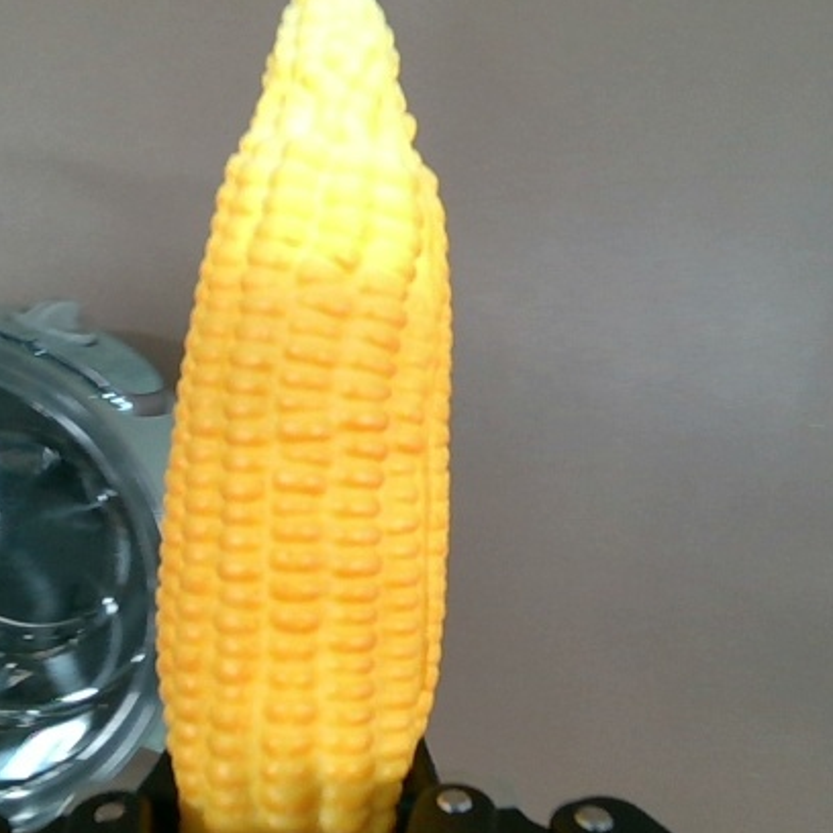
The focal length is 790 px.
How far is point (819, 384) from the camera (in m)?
0.44
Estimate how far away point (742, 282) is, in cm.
43.4
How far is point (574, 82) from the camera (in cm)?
42.4
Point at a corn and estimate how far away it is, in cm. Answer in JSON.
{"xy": [303, 556], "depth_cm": 11.4}
